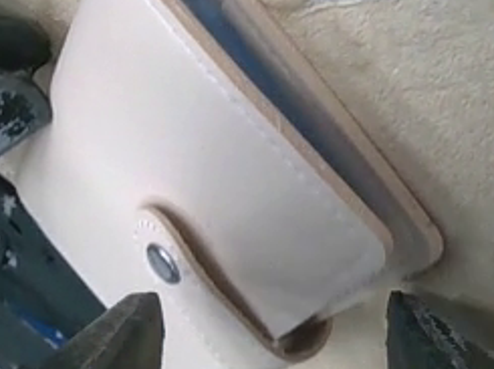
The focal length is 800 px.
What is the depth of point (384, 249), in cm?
13.0
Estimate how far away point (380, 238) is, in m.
0.130
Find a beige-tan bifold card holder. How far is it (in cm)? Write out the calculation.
Position in the image: (196, 172)
Endpoints: (74, 19), (326, 336)
Span in the image = sqrt((326 - 74)**2 + (336 - 19)**2) = 405 px
Actual span ~ 8.1 cm
Depth = focal length * actual span / span in the image = 800 * 8.1 / 405 = 16.0 cm
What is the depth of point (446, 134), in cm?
12.5
